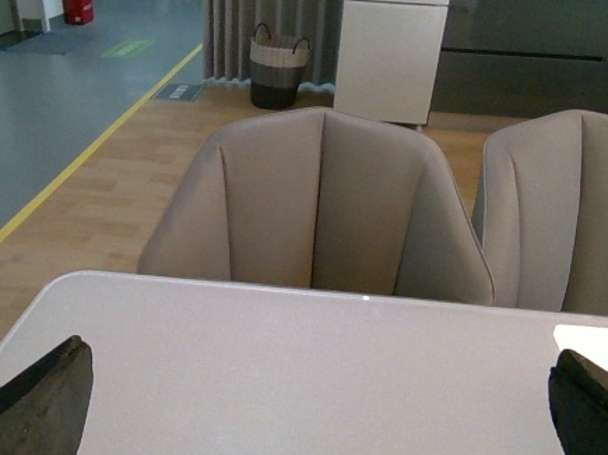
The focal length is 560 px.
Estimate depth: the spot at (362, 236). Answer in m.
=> 0.825m
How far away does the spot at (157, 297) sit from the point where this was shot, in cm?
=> 72.0cm
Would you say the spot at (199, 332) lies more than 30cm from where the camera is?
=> Yes
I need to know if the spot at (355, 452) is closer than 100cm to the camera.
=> Yes
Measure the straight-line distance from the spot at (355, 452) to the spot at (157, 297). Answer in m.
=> 0.336m
